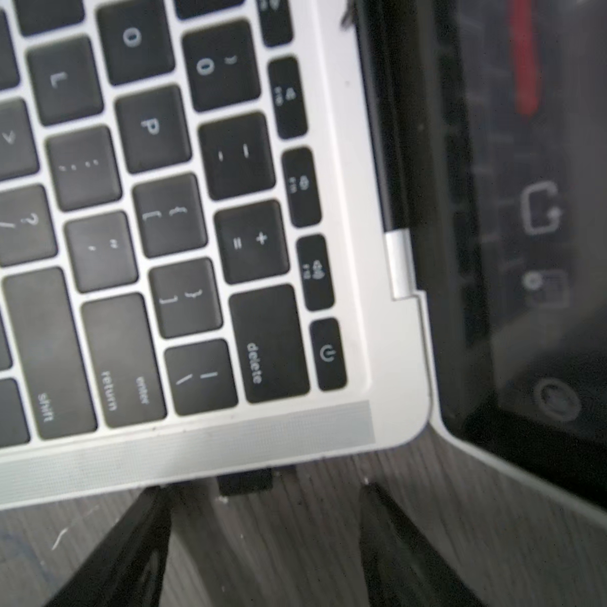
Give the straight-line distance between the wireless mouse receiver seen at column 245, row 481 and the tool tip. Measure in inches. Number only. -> 0.4
